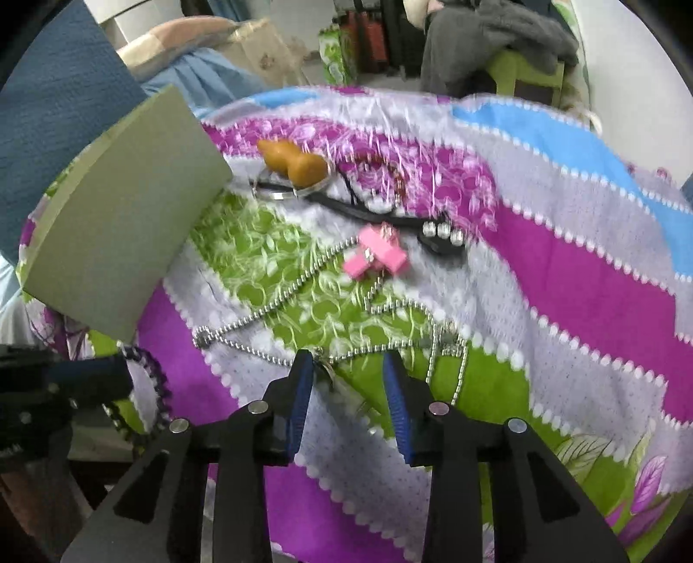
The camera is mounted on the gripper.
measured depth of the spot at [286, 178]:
19.5cm
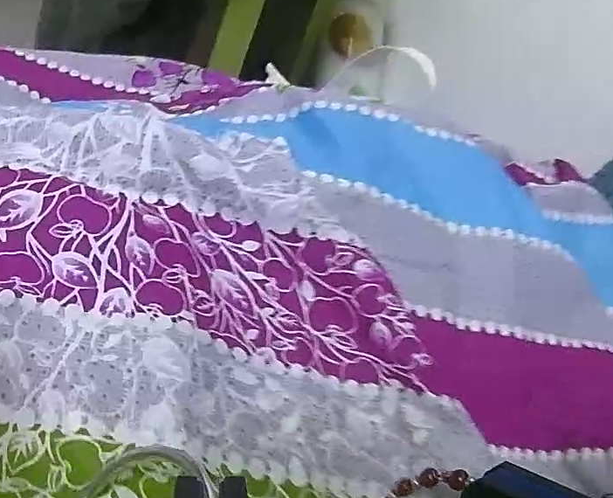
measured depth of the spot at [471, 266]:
29.4cm
